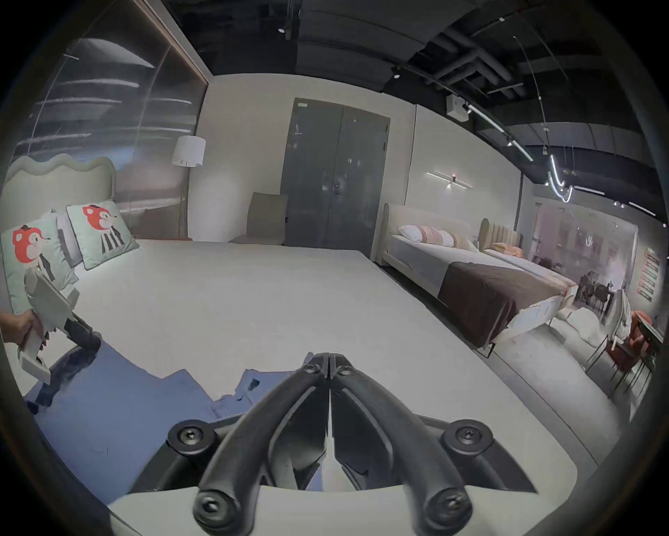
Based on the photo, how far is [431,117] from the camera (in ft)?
8.044

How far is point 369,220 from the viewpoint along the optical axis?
2.896m

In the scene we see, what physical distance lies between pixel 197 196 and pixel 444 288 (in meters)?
3.150

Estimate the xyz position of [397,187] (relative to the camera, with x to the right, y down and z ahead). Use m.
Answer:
(0.966, -1.258, 2.787)

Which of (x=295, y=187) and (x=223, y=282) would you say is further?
(x=295, y=187)

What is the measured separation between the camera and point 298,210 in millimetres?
2642

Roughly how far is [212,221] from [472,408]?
9.877 feet

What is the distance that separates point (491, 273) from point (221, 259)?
1.953m

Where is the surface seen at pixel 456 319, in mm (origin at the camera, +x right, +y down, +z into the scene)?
(1098, 451, 1526)

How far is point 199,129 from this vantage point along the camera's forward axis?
190.5cm

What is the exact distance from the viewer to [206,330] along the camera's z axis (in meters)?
0.368

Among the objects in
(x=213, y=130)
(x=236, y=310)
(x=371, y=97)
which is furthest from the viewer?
(x=371, y=97)

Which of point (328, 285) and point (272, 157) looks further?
point (272, 157)

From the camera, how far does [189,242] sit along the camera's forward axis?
1.038 meters

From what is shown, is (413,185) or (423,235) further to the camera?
(413,185)

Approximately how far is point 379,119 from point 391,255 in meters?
2.078

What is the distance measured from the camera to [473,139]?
2677 millimetres

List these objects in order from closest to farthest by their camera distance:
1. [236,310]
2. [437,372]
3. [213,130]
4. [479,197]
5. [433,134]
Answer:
[437,372] → [236,310] → [213,130] → [433,134] → [479,197]

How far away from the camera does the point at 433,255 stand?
1783 mm

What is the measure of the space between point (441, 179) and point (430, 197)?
42.2 cm

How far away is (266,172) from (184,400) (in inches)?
107.04

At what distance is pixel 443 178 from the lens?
9.341 feet

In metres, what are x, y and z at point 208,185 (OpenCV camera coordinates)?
(-1.727, -1.137, 2.200)
